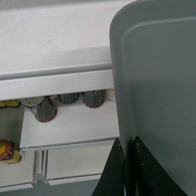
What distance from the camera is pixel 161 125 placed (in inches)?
4.15

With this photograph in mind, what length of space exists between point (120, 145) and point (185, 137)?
4.3cm

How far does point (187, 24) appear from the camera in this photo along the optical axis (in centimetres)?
13.7

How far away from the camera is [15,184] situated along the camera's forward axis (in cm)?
69.5

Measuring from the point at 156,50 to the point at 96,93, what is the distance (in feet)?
1.19

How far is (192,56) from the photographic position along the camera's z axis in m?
0.12

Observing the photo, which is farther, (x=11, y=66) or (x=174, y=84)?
(x=11, y=66)

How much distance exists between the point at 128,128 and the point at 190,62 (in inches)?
2.72

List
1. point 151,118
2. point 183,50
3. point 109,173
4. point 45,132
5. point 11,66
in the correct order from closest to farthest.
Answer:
point 109,173, point 151,118, point 183,50, point 11,66, point 45,132

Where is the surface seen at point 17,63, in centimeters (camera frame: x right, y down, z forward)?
(-10.9, -4.6, 25.0)

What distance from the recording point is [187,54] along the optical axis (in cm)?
12.6

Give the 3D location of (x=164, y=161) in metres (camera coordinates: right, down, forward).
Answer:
(0.036, 0.035, 0.095)

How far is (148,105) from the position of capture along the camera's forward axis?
0.11 m

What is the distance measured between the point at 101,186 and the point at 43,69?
204 mm

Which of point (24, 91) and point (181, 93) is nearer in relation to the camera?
point (181, 93)

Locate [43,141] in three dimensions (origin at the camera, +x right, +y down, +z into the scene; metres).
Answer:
(-0.152, 0.120, 0.506)

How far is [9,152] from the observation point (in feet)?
2.17

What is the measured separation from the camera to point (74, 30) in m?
0.28

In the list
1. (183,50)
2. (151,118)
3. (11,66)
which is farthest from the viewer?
(11,66)

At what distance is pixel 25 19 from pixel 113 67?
0.817 ft

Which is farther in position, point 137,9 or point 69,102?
point 69,102

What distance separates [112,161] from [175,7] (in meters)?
0.12

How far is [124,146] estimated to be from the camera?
0.284ft
